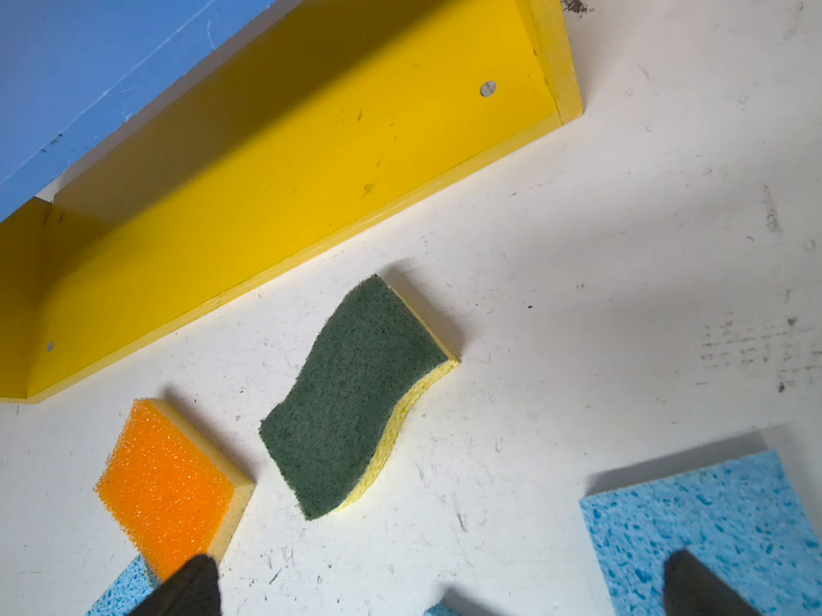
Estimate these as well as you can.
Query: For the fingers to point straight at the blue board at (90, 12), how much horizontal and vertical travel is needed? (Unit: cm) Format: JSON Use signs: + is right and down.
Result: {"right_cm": -14.7, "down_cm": -11.1}
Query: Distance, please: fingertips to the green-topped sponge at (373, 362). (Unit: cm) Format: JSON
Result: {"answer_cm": 14.9}
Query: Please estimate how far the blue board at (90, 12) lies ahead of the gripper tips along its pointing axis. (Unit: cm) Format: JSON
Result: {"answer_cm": 16.6}
